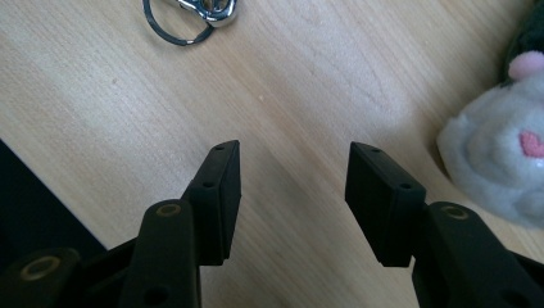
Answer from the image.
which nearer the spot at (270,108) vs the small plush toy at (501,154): The small plush toy at (501,154)
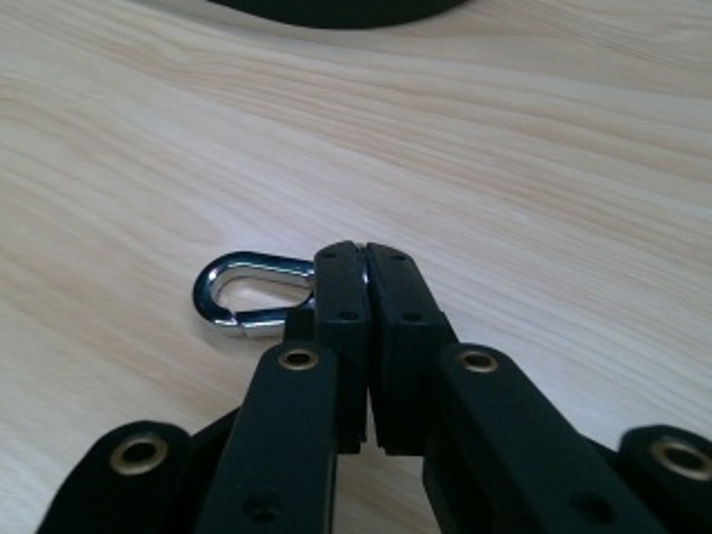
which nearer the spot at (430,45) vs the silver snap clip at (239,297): The silver snap clip at (239,297)
